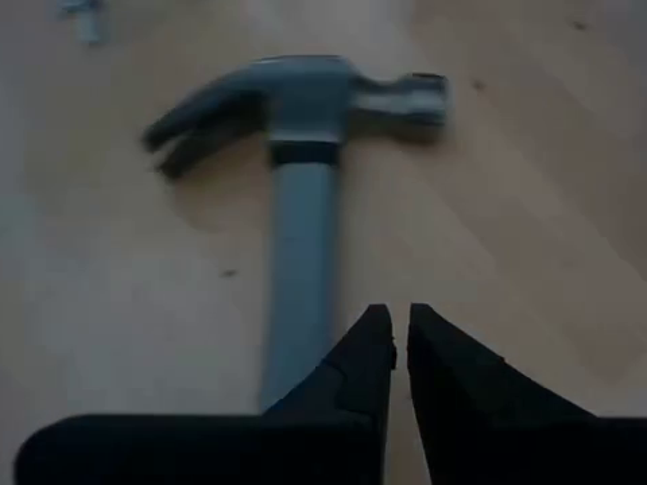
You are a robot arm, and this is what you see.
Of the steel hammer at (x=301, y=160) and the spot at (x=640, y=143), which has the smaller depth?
The steel hammer at (x=301, y=160), it seems.
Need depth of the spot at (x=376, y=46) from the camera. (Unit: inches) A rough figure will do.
About 8 inches from the camera.
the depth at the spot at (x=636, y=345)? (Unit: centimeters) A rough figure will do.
It's 15 centimeters away.
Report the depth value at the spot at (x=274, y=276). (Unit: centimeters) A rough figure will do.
The camera is 14 centimeters from the spot at (x=274, y=276).
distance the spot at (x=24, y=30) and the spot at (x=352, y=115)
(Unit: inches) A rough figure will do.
My estimate is 6 inches.
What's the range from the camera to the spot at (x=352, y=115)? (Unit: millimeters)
I'd estimate 165 millimeters.
